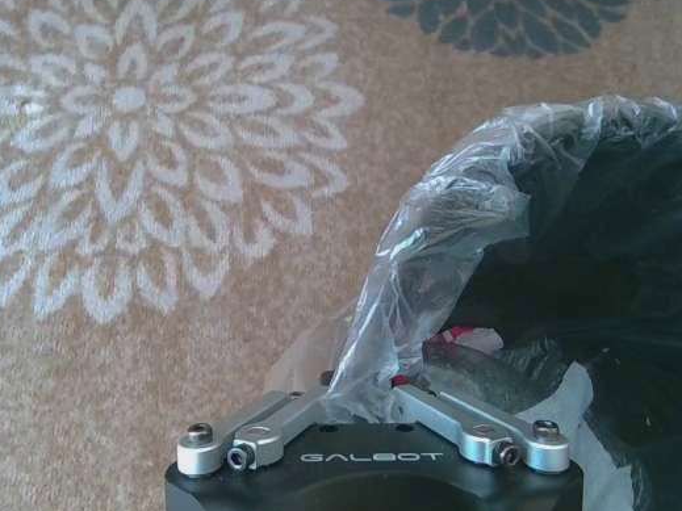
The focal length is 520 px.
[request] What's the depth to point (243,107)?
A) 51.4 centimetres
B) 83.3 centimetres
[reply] A
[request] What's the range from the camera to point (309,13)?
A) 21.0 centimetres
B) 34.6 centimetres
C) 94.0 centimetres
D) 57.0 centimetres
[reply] D
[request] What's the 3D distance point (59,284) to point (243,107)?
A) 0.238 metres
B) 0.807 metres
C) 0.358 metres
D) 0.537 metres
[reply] A
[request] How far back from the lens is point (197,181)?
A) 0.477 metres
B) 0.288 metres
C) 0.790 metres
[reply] A
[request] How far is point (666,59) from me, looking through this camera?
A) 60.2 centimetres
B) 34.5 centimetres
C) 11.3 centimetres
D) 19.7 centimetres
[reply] A
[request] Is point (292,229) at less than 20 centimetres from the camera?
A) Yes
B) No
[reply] B
